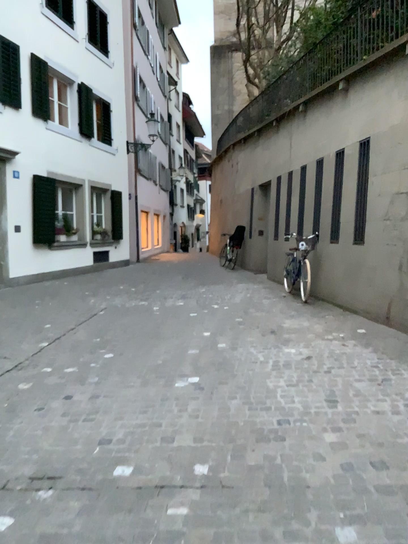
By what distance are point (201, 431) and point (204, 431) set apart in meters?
0.01

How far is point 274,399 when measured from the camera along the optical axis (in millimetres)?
3498

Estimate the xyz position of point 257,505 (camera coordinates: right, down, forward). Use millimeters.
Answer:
(256, 1138, 2172)

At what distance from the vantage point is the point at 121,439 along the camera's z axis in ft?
9.60

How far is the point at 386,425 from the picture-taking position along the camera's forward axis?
2.99m

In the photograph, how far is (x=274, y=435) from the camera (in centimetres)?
289

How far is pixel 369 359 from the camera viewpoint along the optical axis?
14.6ft

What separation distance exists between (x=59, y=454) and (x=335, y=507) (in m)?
1.62

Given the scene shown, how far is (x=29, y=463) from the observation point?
2693 millimetres

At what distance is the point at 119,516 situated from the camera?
83.7 inches

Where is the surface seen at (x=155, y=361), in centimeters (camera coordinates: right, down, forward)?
(-49, 97, 467)

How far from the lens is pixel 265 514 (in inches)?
82.9

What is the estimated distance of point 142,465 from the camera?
2588 millimetres

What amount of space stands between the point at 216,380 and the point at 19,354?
91.8 inches

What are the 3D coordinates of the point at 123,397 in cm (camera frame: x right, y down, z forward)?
(-64, 106, 368)
